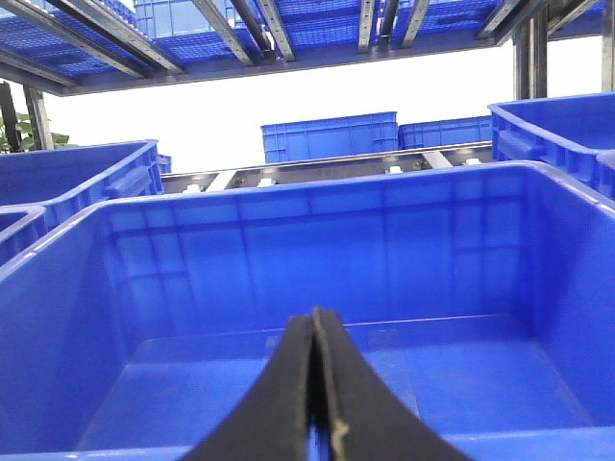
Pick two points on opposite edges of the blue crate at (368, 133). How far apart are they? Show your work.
Real size ≈ 41.3 cm
Opposite edges: (264, 144), (396, 130)
Size in pixels = √((396 − 264)² + (144 − 130)²) = 133 px
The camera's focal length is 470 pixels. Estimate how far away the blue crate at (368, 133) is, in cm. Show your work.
Distance = focal length × real size ÷ size in pixels = 470 × 41.3 ÷ 133 = 145.9 cm
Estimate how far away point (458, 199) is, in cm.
44.3
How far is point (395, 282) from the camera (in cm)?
47.7
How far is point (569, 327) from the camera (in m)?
0.38
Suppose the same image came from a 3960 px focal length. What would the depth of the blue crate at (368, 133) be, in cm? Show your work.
Distance = focal length × real size ÷ size in pixels = 3960 × 41.3 ÷ 133 = 1229.7 cm
